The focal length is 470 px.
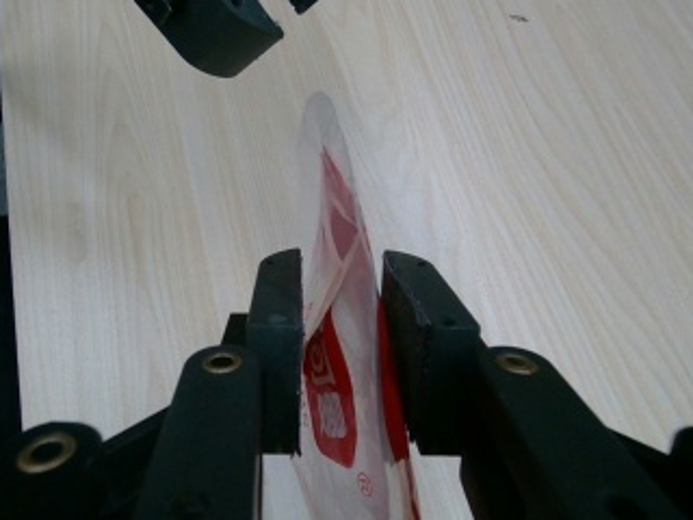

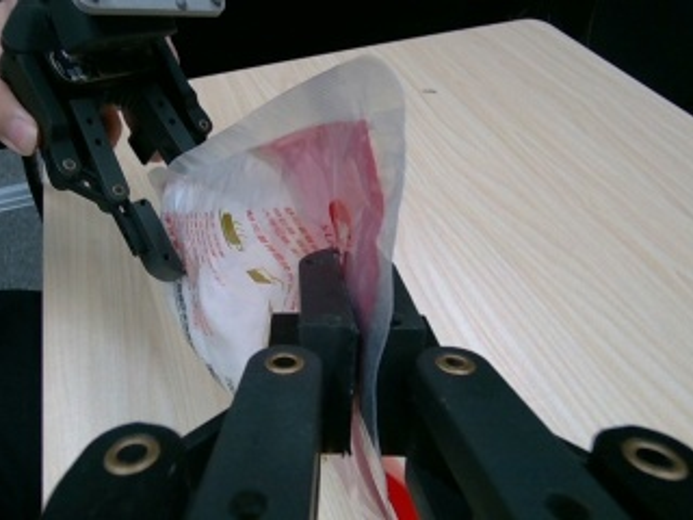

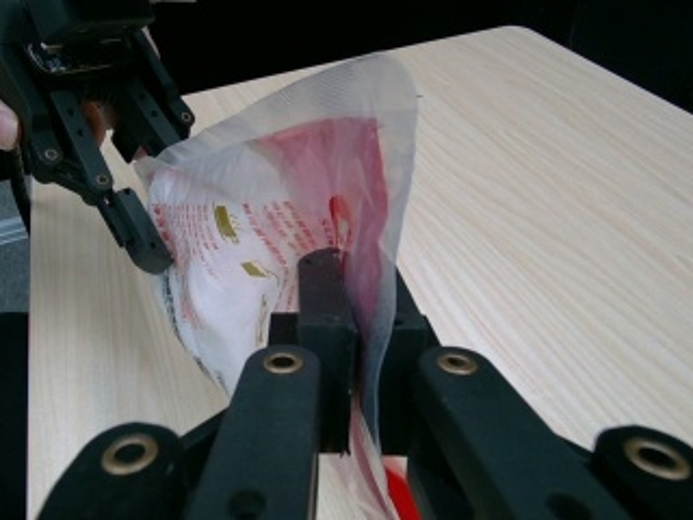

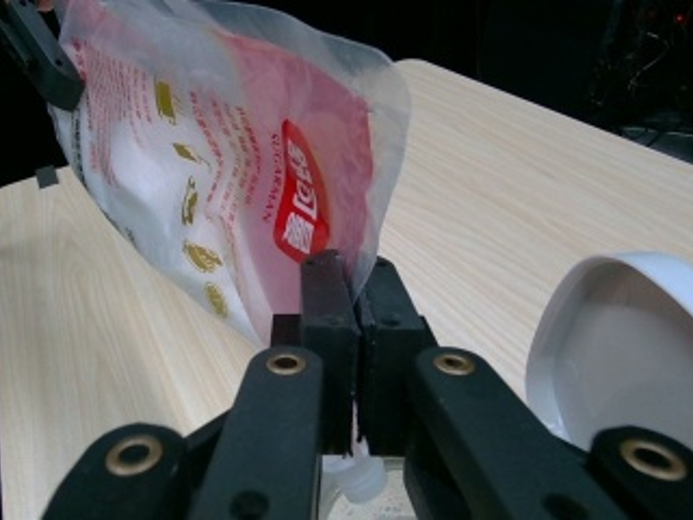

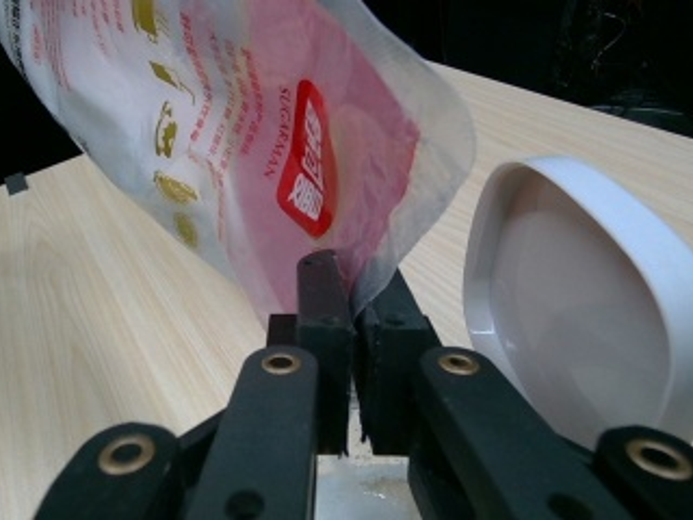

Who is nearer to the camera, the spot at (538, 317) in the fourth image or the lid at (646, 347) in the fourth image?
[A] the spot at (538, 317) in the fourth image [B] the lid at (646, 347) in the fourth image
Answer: B
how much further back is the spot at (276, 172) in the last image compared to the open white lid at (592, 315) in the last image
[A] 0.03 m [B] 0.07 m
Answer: A
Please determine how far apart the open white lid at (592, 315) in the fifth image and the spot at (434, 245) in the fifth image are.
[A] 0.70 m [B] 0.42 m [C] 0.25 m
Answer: C
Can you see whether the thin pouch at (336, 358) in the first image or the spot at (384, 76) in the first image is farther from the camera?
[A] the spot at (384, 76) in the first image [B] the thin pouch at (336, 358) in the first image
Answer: A
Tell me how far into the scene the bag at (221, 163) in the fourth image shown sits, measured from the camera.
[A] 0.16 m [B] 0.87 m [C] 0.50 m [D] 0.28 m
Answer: A
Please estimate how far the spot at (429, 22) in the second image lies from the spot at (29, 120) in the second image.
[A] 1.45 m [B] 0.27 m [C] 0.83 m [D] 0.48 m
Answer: A
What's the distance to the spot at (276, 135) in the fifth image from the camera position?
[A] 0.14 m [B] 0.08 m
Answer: A
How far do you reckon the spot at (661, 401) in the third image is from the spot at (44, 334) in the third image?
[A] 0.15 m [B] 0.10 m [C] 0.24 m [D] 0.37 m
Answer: D
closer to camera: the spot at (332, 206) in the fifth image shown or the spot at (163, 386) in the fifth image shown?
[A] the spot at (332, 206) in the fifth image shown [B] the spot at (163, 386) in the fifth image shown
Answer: A
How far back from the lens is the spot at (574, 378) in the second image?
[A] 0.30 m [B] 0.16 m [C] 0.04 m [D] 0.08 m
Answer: A
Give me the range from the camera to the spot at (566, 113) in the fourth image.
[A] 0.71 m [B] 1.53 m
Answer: B
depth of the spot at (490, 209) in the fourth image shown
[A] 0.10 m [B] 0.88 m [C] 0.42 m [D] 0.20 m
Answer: C
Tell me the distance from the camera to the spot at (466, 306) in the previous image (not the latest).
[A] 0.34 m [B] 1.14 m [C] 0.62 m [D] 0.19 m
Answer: A
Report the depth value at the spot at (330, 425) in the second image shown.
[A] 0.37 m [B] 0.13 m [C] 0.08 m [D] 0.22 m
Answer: C
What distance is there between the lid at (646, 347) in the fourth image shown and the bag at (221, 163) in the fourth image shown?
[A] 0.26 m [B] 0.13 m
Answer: B
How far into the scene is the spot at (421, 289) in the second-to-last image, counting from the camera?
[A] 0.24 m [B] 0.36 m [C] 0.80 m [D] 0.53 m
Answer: B
